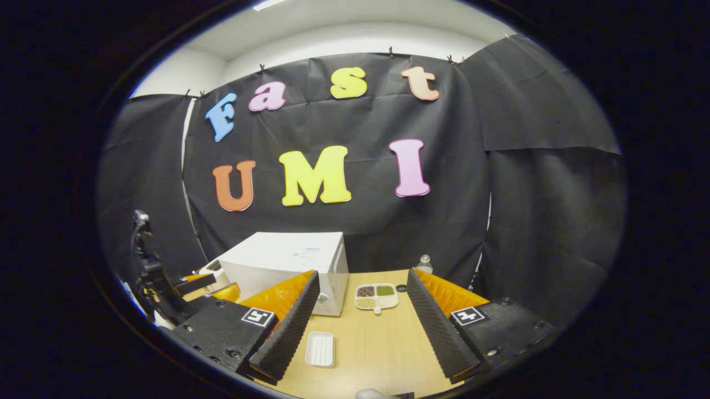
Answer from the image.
Operator: Let me know the depth of point [388, 106]. Measure in metres.
Robot: 0.753
Operator: What's the z-distance of point [285, 83] from the camera? Measure in metres.
Robot: 0.723
Operator: Estimate the camera's range to point [346, 248]. Measure in metres.
Robot: 0.892
Operator: Please report the distance between the lens and point [474, 158]. Measure in metres.
Robot: 0.735
Operator: At what distance from the camera does point [238, 270] appear? Measure in metres.
Robot: 0.462
Operator: i need the depth for point [232, 122]
Measure in metres.
Robot: 0.764
